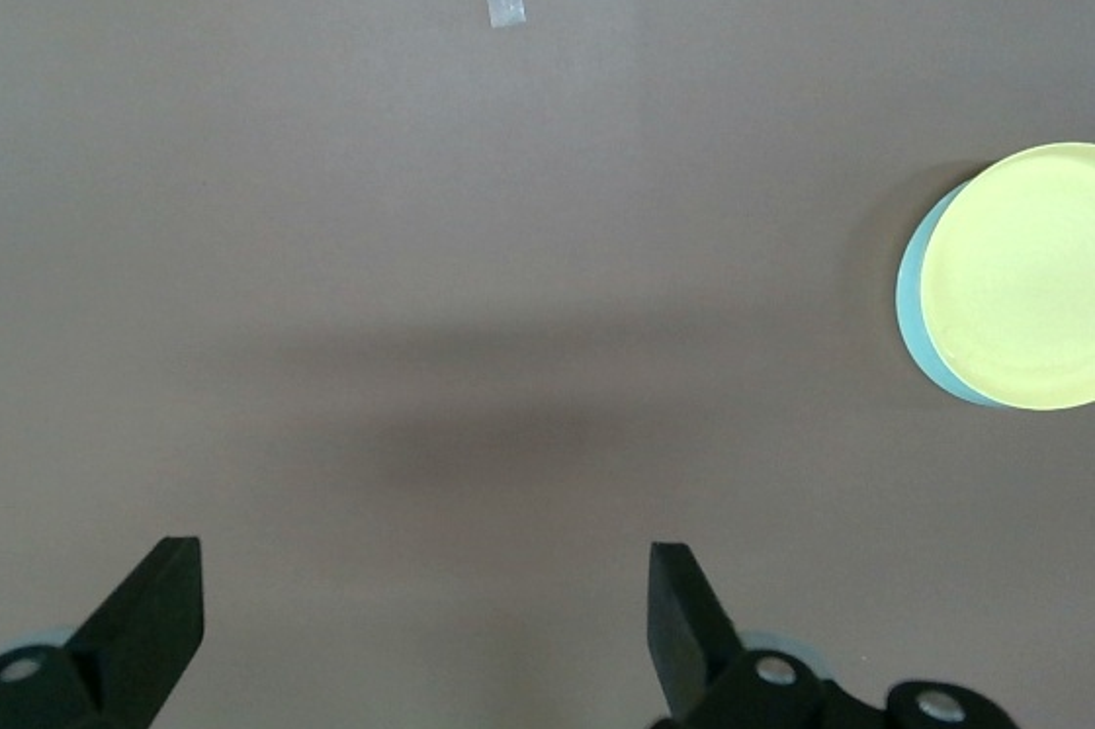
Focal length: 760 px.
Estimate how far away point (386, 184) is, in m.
0.54
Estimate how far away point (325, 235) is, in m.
0.55
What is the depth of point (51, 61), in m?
0.54
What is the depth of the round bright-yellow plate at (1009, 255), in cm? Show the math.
Physical span ≈ 17.5 cm
Opposite edges: (1007, 159), (1007, 405)
Apparent span = 405 − 159 = 246 px
Depth = focal length × physical span ÷ apparent span = 760 × 17.5 ÷ 246 = 54.1 cm
